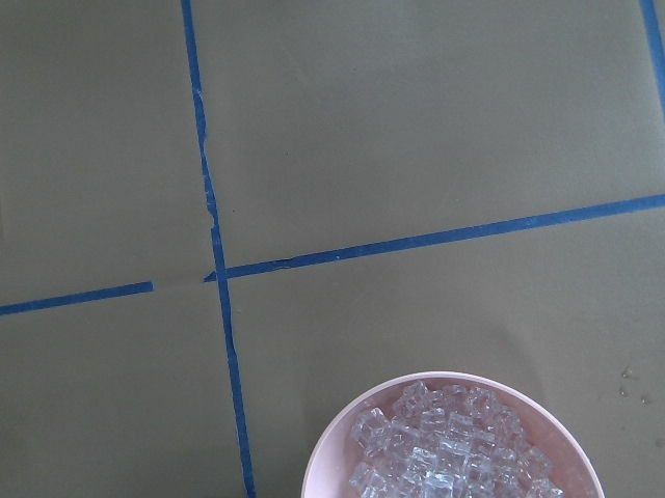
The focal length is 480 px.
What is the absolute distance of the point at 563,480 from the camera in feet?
1.15

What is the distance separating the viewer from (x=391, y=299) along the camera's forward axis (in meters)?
0.43

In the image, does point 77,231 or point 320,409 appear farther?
point 77,231

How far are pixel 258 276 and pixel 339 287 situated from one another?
7.8 cm

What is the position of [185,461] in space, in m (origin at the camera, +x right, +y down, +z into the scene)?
(-0.142, 0.205, 0.460)

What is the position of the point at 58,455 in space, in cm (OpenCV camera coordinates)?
(-27.9, 21.2, 48.5)

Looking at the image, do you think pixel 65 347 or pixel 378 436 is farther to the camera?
pixel 65 347

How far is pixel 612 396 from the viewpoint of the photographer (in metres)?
0.39

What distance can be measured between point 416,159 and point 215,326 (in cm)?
24.4

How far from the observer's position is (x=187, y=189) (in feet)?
1.54

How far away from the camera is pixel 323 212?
44.4cm

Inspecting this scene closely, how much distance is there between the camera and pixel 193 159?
46.9cm

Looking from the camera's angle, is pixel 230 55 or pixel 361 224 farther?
pixel 230 55

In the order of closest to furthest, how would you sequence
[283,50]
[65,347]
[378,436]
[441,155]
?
1. [378,436]
2. [441,155]
3. [283,50]
4. [65,347]

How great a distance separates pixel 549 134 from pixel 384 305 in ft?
0.67

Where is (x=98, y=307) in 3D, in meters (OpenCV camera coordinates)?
(-0.237, 0.061, 0.483)

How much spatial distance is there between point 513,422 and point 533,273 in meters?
0.12

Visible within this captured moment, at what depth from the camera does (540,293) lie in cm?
40.7

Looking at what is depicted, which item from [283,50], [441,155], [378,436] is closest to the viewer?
[378,436]

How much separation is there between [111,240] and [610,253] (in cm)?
46.0

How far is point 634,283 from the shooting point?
394 millimetres

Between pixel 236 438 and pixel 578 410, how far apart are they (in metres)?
0.30

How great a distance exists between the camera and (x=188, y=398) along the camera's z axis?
18.18 inches
